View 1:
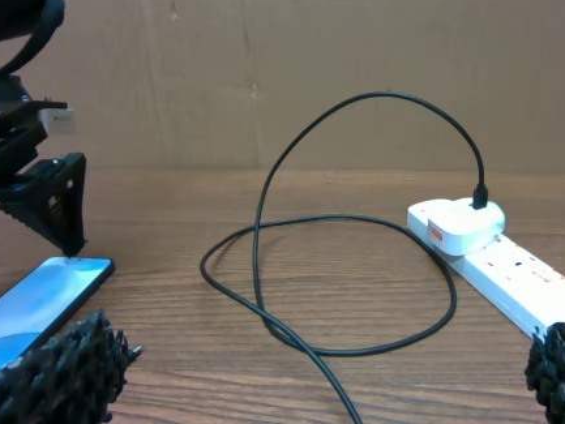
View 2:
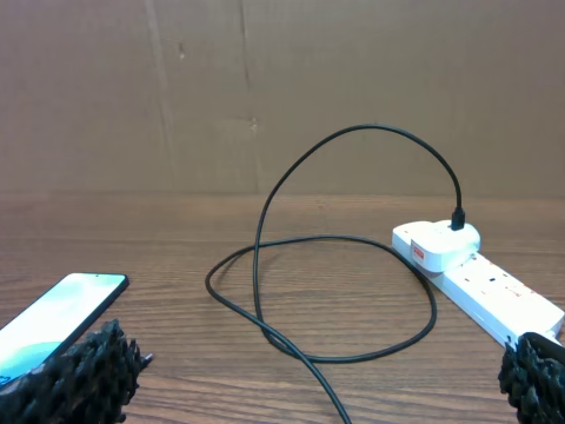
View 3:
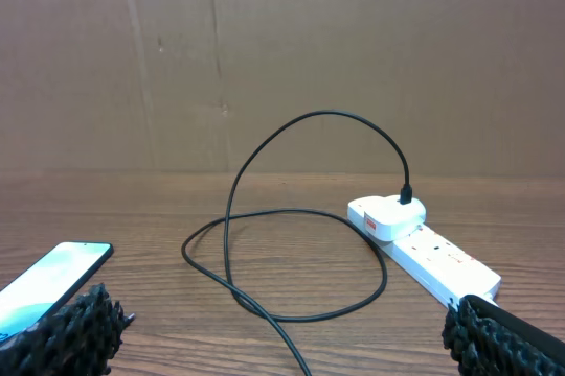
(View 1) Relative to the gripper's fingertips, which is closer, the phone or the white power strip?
the white power strip
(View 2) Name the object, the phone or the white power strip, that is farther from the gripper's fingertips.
the phone
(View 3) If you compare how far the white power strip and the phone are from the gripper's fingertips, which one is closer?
the white power strip
